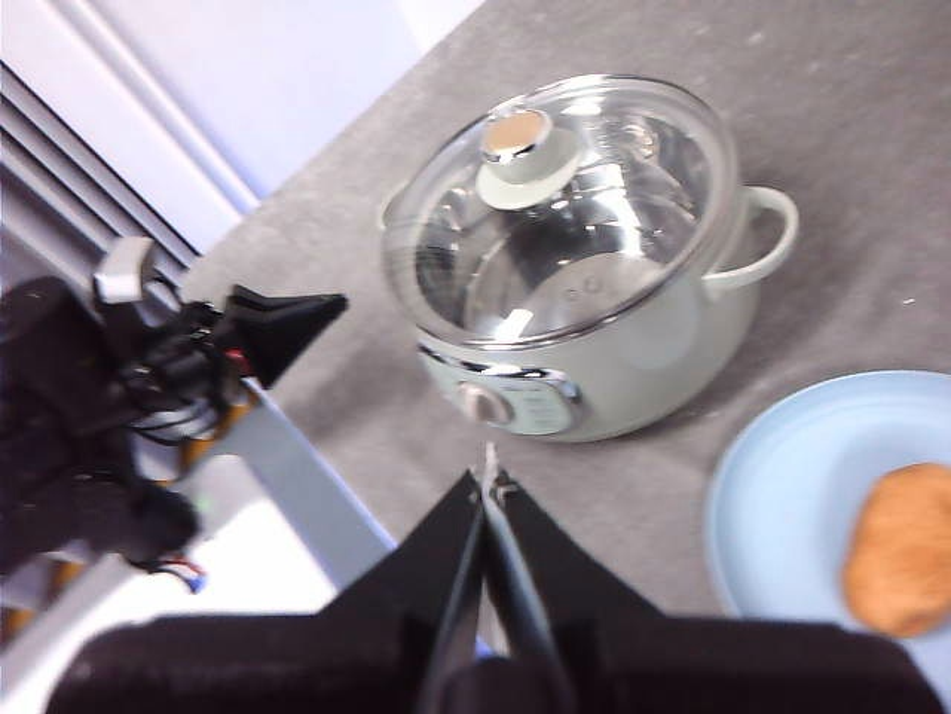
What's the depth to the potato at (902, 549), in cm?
Around 32.2 centimeters.
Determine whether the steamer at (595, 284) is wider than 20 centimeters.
Yes.
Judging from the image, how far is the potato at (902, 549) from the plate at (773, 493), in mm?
Around 92 millimeters.
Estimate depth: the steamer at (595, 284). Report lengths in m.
Around 0.541 meters.
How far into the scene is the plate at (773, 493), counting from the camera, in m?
Around 0.410 meters.
